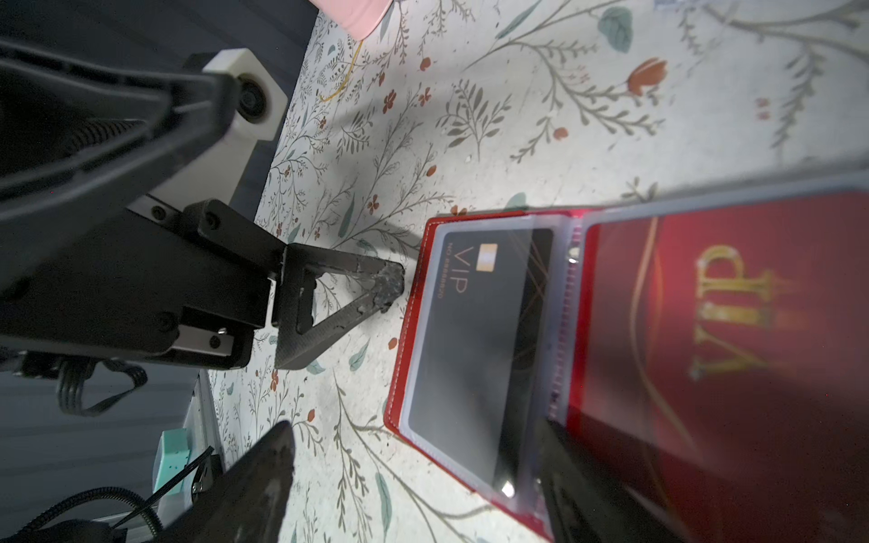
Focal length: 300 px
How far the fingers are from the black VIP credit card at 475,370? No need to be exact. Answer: The black VIP credit card at 475,370 is 3 cm away.
